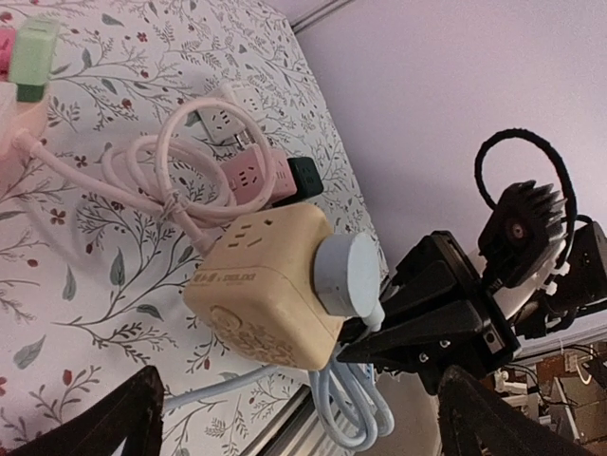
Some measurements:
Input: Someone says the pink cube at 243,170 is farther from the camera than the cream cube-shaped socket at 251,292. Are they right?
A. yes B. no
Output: A
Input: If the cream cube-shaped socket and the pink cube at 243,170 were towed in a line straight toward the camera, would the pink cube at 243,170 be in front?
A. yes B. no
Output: B
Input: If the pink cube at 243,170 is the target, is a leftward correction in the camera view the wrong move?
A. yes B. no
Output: B
